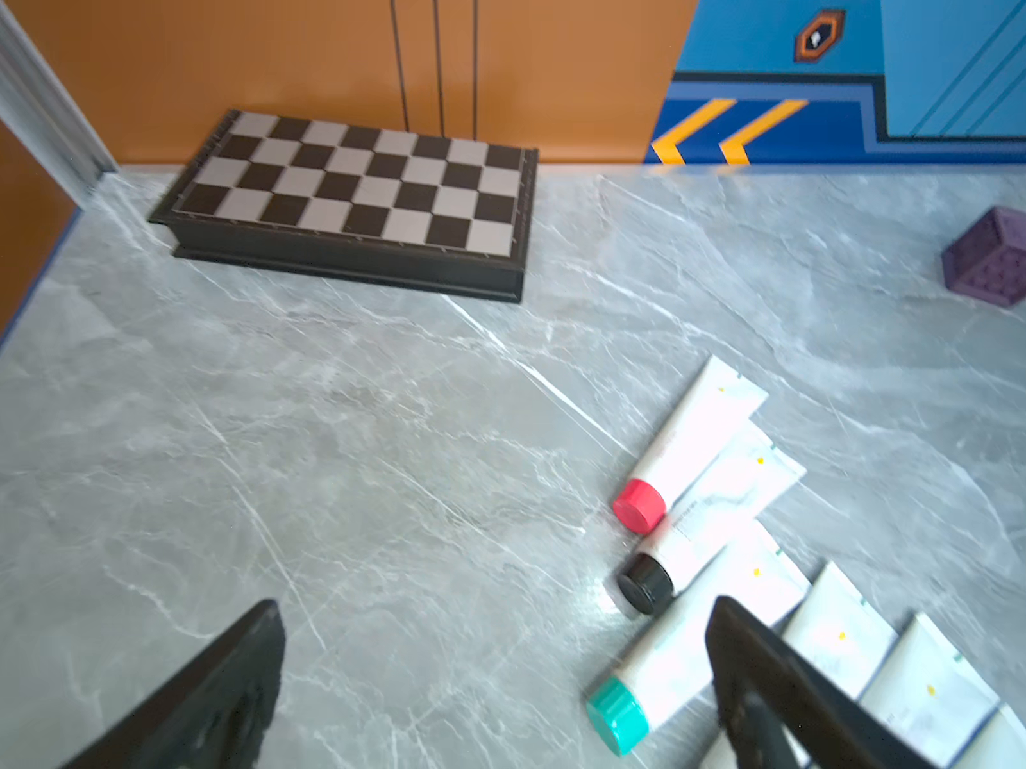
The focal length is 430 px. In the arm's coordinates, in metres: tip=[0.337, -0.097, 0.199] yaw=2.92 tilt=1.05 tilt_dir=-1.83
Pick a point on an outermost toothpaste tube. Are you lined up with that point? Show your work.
Outermost toothpaste tube: at (1009, 741)
Going straight down, the gripper lands at: (479, 656)
Error right in the image ≈ 0.303 m
Error up in the image ≈ -0.038 m
Image right, in the arm's axes = (cos(yaw), sin(yaw)) = (cos(2.92), sin(2.92)) = (-0.976, 0.220)
Image up, in the arm's axes = (-sin(yaw), cos(yaw)) = (-0.220, -0.976)
Move = error right × image right + error up × image up = 0.303 × (-0.976, 0.220) + (-0.038) × (-0.220, -0.976) = (-0.287, 0.104) m
Target = tip + move = (0.337, -0.097) + (-0.287, 0.104) = (0.050, 0.007) m
Length of the move = √((-0.287)² + 0.104²) = 0.305 m
Lined up (within 0.02 m)? 0.305 ≥ 0.02, so no
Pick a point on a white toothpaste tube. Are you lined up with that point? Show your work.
White toothpaste tube: at (723, 398)
Going straight down, the gripper lands at: (479, 656)
Error right in the image ≈ 0.184 m
Error up in the image ≈ 0.159 m
Image right, in the arm's axes = (cos(yaw), sin(yaw)) = (cos(2.92), sin(2.92)) = (-0.976, 0.220)
Image up, in the arm's axes = (-sin(yaw), cos(yaw)) = (-0.220, -0.976)
Move = error right × image right + error up × image up = 0.184 × (-0.976, 0.220) + 0.159 × (-0.220, -0.976) = (-0.215, -0.115) m
Target = tip + move = (0.337, -0.097) + (-0.215, -0.115) = (0.122, -0.212) m
Length of the move = √((-0.215)² + (-0.115)²) = 0.244 m
Lined up (within 0.02 m)? 0.244 ≥ 0.02, so no
